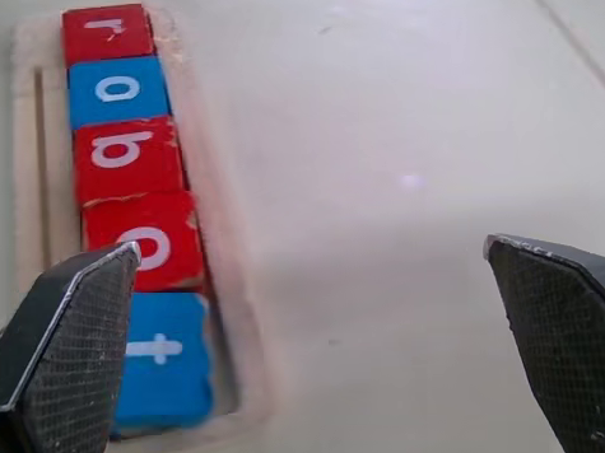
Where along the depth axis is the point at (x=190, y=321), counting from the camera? The distance between the lens and the point at (x=190, y=321) is 0.122 metres.
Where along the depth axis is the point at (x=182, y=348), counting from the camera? The distance between the lens and the point at (x=182, y=348) is 0.118 metres.
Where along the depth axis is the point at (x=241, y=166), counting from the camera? The distance between the lens and the point at (x=241, y=166) is 0.159 metres.
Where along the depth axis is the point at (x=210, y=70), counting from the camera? The distance between the lens and the point at (x=210, y=70) is 0.181 metres.
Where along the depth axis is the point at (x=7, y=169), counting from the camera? The distance between the lens and the point at (x=7, y=169) is 0.151 metres.
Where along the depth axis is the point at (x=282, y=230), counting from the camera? The distance between the lens and the point at (x=282, y=230) is 0.146 metres.
